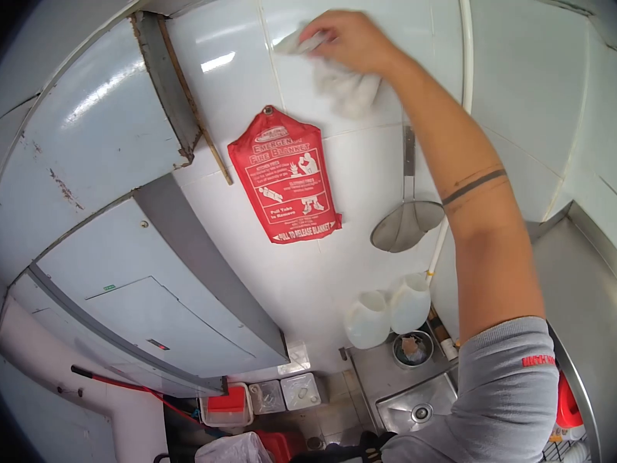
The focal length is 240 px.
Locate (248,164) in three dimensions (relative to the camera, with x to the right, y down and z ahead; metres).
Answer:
(-0.102, -0.112, 0.380)

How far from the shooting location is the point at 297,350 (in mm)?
1532

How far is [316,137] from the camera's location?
372mm

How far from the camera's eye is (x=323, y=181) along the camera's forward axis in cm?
42.5

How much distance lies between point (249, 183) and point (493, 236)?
1.232ft

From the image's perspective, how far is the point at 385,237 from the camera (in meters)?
0.571

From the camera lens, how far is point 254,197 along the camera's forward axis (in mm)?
430

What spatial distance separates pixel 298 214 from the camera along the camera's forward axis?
18.27 inches

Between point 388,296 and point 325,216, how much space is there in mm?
589

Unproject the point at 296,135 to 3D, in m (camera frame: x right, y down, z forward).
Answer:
(-0.020, -0.151, 0.355)

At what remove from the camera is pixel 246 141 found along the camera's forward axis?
362 mm

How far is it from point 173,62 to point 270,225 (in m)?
0.351

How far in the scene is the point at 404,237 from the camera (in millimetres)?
573

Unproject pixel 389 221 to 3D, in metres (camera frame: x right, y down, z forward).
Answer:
(0.186, -0.024, 0.529)

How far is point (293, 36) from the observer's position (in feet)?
0.856
